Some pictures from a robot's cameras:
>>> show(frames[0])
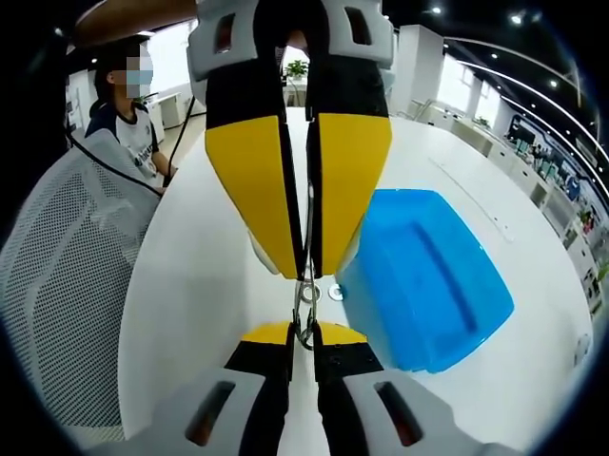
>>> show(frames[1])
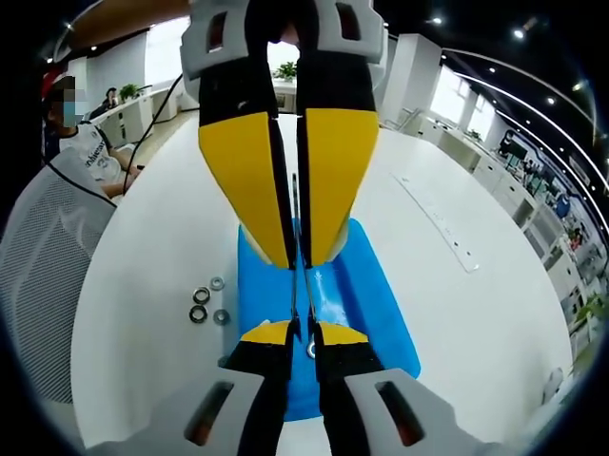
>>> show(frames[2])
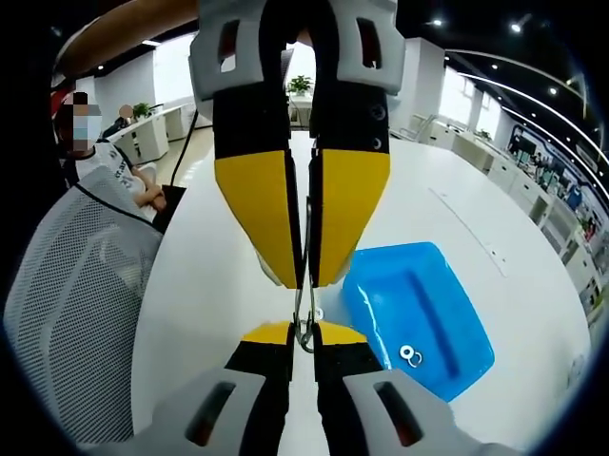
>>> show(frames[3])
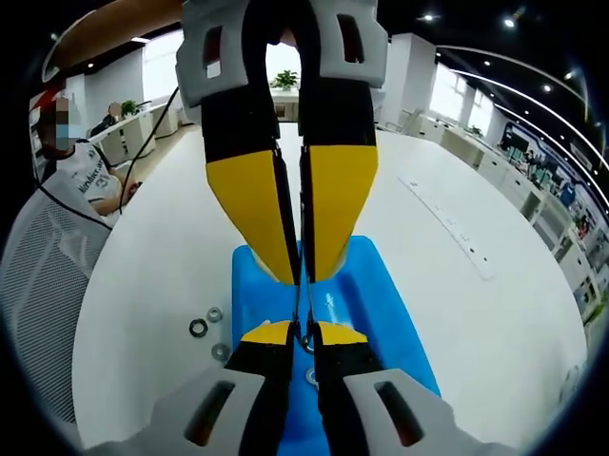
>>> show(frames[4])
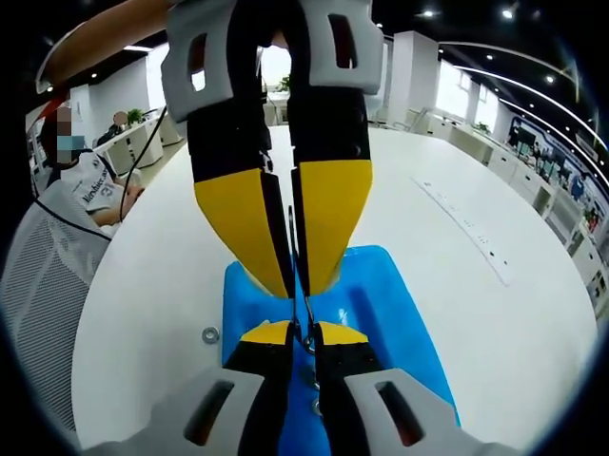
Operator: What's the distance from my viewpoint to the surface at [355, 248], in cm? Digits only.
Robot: 15.0
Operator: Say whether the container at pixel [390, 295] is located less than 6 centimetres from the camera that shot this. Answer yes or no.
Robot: no
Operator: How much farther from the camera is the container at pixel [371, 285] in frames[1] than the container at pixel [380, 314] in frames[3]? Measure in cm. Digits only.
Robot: 2.4
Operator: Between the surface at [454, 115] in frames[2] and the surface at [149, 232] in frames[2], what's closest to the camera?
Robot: surface at [149, 232] in frames[2]
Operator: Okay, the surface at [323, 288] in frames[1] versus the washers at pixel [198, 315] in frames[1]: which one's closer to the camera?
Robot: washers at pixel [198, 315] in frames[1]
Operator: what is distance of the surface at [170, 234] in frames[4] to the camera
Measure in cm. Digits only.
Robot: 23.1
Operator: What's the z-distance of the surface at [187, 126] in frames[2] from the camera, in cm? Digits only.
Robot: 336.6
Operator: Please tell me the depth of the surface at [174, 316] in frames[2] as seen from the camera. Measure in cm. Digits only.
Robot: 17.5
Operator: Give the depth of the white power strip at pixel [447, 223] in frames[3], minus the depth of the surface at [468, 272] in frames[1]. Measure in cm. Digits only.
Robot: 5.2
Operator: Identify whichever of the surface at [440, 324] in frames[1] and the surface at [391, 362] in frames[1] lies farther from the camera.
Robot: surface at [440, 324] in frames[1]
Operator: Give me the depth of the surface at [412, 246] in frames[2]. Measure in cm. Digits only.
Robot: 20.6
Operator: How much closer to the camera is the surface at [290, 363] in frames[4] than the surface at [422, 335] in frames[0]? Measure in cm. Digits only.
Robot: 2.1
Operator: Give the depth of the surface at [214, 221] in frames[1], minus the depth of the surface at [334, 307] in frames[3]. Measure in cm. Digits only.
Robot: 7.0
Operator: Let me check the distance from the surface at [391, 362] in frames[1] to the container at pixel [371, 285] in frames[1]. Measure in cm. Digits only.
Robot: 7.4
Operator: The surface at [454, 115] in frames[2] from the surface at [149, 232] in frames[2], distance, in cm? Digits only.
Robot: 553.9
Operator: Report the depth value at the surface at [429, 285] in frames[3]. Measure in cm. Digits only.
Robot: 20.7
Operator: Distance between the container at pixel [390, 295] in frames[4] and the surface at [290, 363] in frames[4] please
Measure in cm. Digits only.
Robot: 9.2
